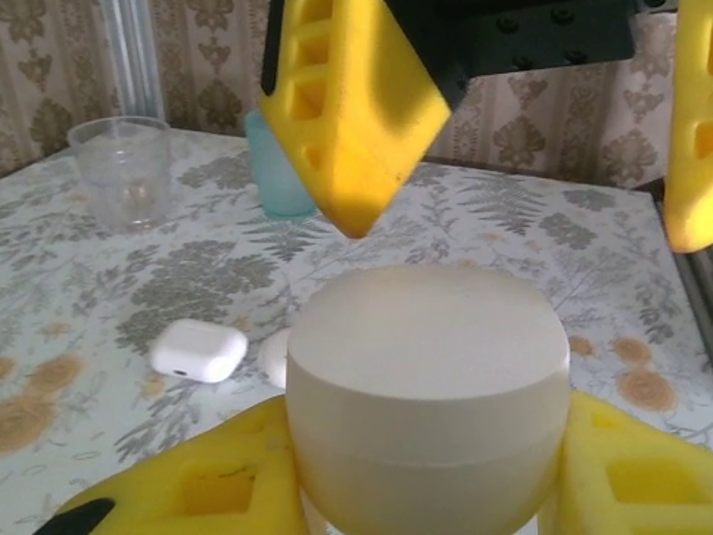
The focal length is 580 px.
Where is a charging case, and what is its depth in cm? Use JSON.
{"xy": [196, 350], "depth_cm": 37.1}
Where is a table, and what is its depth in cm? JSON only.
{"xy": [34, 295], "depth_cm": 44.1}
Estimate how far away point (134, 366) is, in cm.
38.3
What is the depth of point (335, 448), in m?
0.066
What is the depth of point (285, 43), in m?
0.136
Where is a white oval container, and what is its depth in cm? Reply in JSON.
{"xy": [425, 403], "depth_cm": 6.2}
